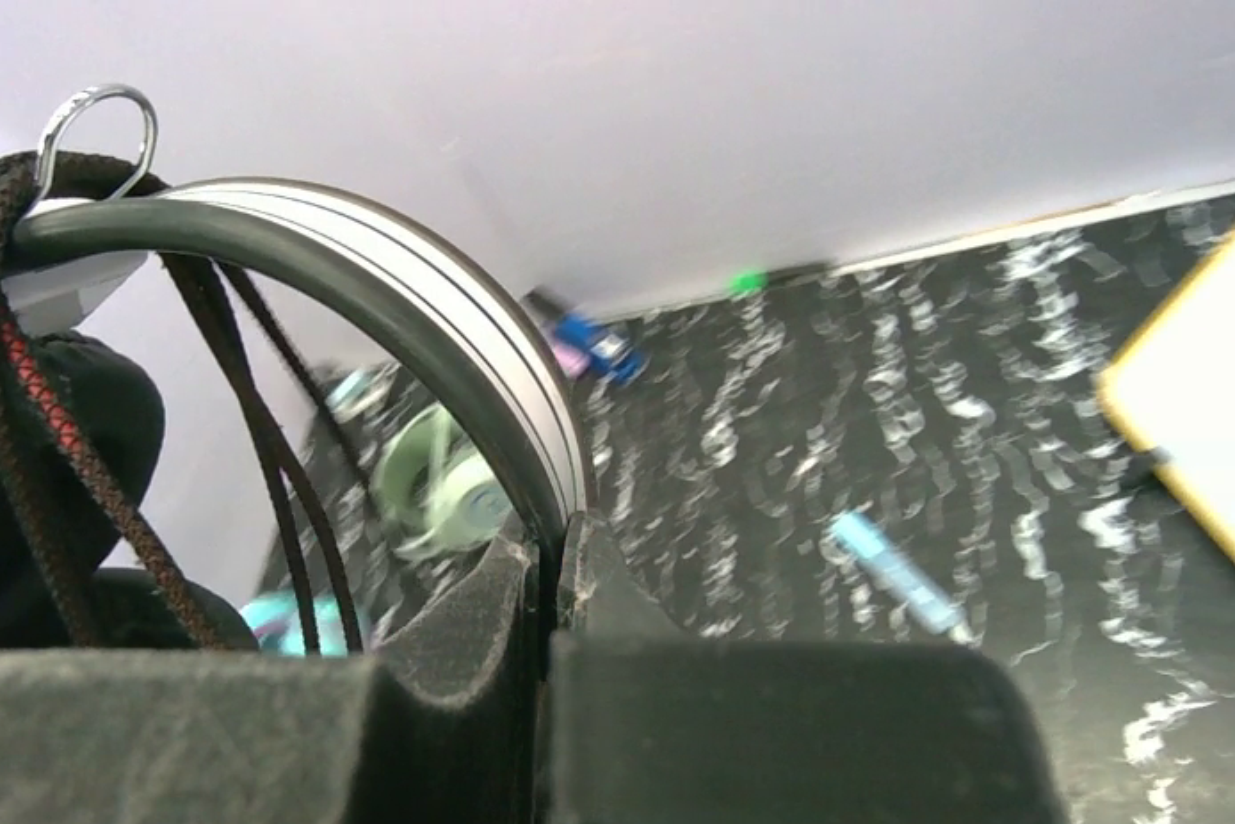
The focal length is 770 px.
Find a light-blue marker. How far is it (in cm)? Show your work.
Pixel: (888, 565)
Endpoints: (838, 517), (967, 642)
Apparent size = √((967 − 838)² + (642 − 517)²) = 180 px
True size ≈ 13.6 cm
Distance from the camera = focal length × true size ÷ apparent size = 770 × 13.6 ÷ 180 = 58.2 cm
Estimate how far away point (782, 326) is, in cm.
77.5
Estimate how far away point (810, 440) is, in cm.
70.2
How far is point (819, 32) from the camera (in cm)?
59.5
